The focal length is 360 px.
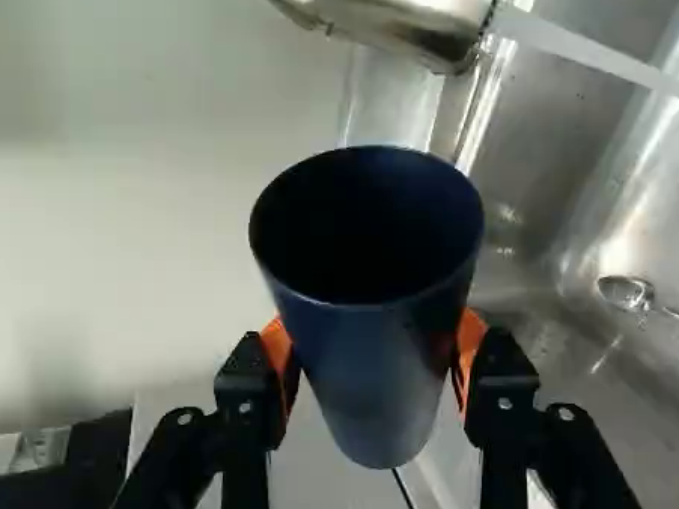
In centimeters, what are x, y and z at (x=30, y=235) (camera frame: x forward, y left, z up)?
(42.2, 33.3, 2.1)

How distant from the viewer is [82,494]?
1.304 feet

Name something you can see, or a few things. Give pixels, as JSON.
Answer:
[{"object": "dark blue cup", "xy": [381, 363]}]

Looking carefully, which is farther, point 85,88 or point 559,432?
point 85,88

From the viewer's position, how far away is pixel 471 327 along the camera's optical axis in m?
0.15

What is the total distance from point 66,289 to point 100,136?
197 mm

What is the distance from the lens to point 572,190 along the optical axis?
41.3 centimetres

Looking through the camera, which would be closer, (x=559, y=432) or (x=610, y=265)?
(x=559, y=432)

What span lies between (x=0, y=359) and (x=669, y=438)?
2.400 ft

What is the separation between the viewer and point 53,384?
1.723 ft

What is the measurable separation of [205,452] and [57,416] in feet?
1.92

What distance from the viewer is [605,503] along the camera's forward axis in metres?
0.09

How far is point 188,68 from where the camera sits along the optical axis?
1.266 ft

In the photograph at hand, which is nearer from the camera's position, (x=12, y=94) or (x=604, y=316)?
(x=12, y=94)

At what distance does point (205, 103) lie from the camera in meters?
0.41

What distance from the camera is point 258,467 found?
10.8 centimetres

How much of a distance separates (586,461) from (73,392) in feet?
2.10

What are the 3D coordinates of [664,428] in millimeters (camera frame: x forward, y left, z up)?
(299, -293, -157)
